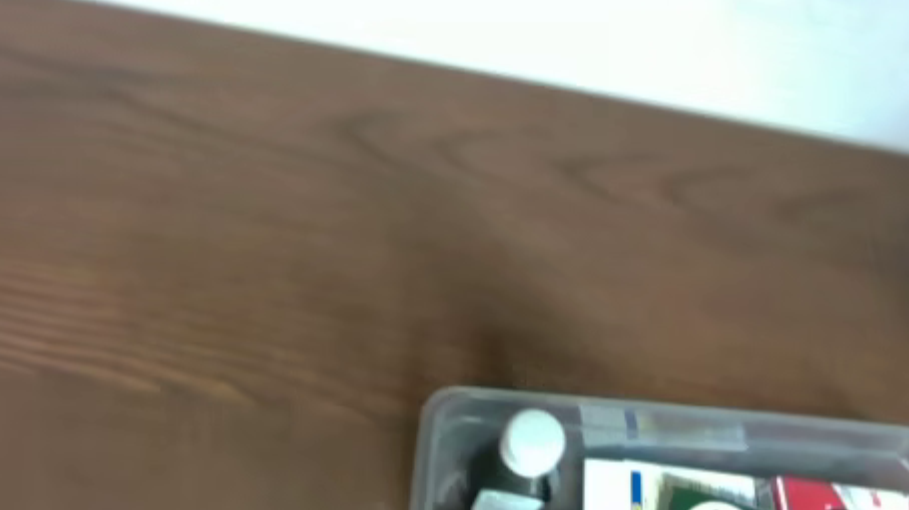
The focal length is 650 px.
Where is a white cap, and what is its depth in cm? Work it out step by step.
Pixel: (531, 447)
Edge pixels: (518, 472), (548, 413)
Apparent size = √((548 - 518)² + (472 - 413)²) = 66 px
Real size ≈ 3.2 cm
Distance = focal length · real size / apparent size = 650 · 3.2 / 66 = 31.5 cm
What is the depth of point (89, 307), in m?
0.435
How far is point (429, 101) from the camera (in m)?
0.573
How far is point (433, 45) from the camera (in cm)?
58.4
